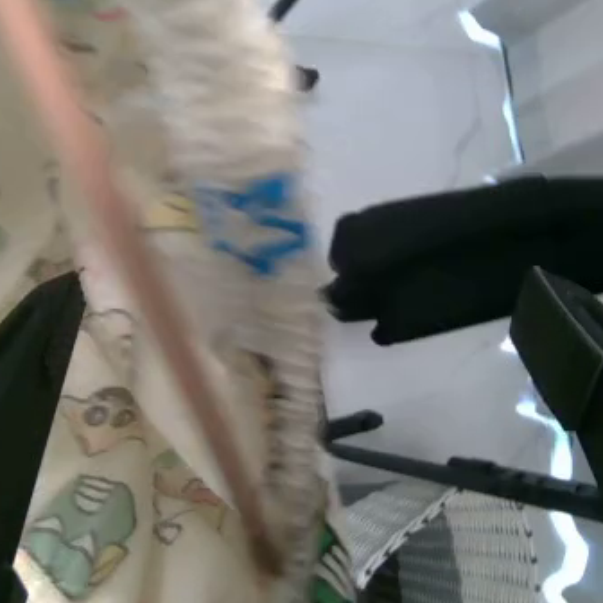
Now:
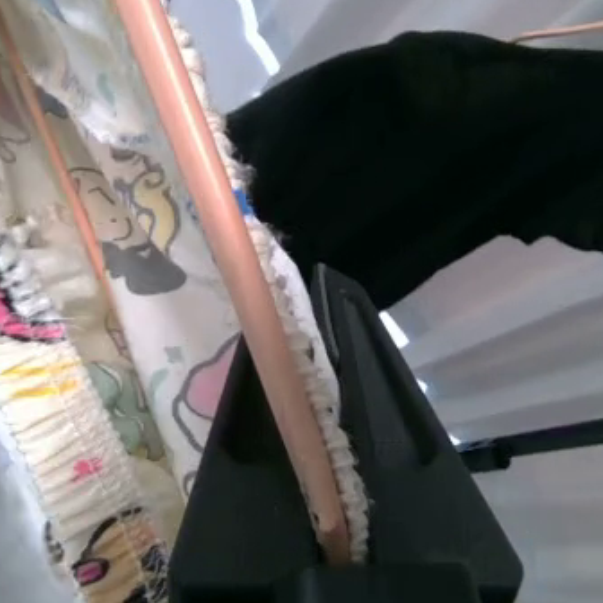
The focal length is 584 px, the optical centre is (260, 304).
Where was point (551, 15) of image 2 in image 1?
out of view
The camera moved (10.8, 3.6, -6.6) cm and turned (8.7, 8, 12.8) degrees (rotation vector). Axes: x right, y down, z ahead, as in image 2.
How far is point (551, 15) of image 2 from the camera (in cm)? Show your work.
In image 1: out of view, so can't triangulate
Estimated depth: about 105.1 cm
